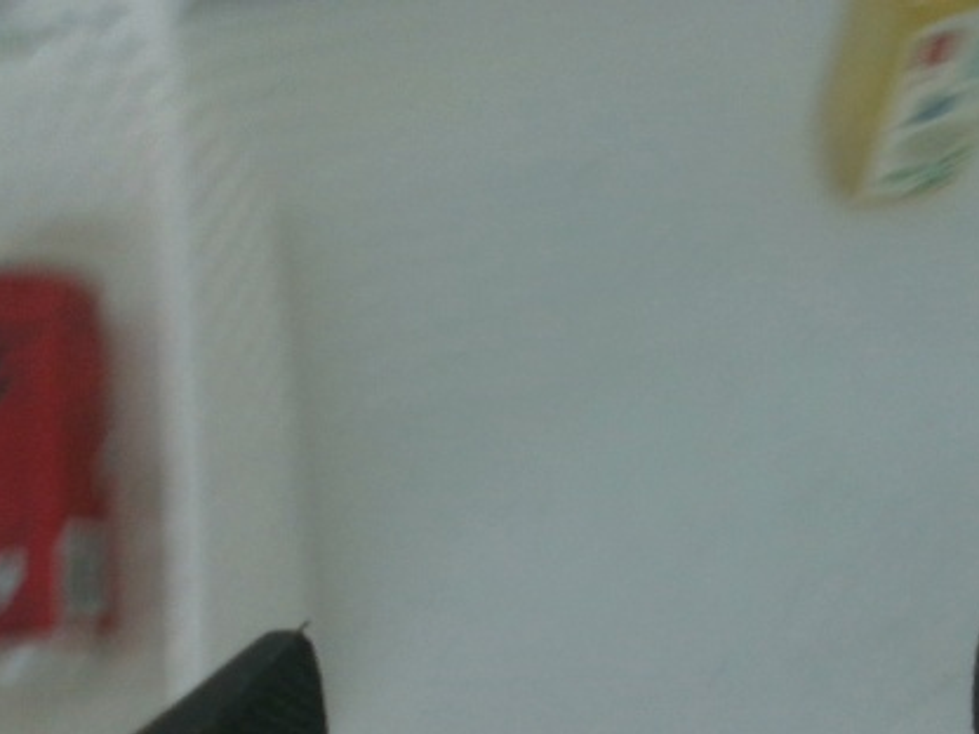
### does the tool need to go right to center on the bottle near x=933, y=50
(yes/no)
Yes.

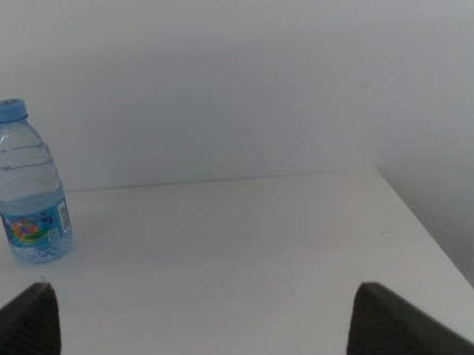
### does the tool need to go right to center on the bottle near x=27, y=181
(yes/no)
No.

